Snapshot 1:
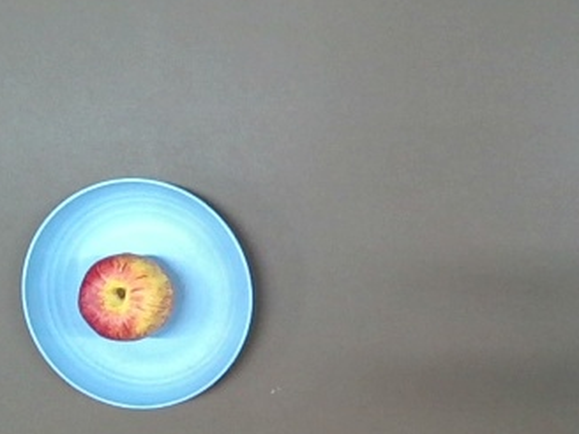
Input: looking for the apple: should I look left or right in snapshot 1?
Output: Left.
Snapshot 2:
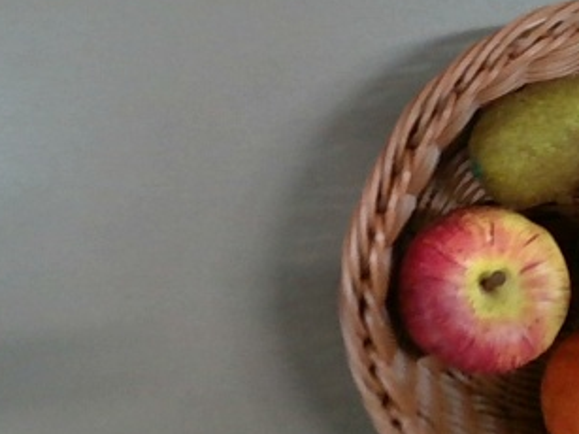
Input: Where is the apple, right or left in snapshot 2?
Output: Right.
